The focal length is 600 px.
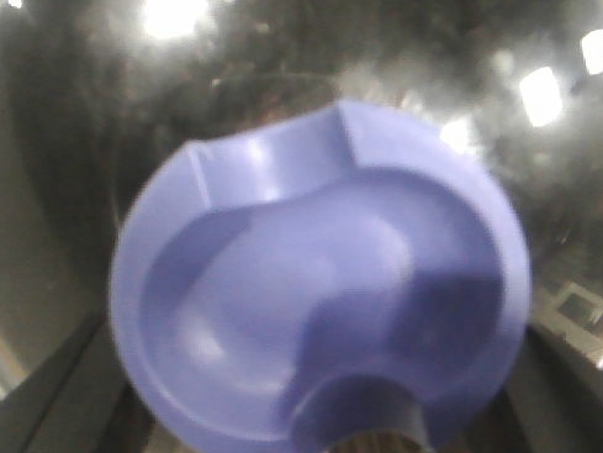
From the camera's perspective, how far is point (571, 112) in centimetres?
16.8

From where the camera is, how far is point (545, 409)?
8.3 centimetres

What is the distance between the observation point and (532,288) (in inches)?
6.82

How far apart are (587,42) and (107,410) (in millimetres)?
146

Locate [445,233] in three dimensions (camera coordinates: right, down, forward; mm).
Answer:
(19, 1, 78)

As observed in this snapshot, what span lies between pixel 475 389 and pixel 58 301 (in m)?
0.118

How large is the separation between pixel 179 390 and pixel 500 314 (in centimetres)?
4.3

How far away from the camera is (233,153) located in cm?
7.7

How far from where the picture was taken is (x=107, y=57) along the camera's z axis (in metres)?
0.166

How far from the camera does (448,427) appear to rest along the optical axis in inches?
3.28

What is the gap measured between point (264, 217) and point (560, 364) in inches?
1.88

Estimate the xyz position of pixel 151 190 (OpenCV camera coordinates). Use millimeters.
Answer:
(-19, -5, 76)

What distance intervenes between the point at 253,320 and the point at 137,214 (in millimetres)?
21

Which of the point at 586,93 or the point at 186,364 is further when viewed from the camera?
the point at 586,93

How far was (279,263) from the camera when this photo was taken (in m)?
0.085

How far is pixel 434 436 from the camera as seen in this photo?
0.274 ft

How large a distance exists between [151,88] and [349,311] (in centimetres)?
10.9

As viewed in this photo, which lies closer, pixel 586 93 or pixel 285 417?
pixel 285 417

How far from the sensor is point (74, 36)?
0.162 metres

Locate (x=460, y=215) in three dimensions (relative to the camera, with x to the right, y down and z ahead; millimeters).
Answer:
(20, -1, 76)
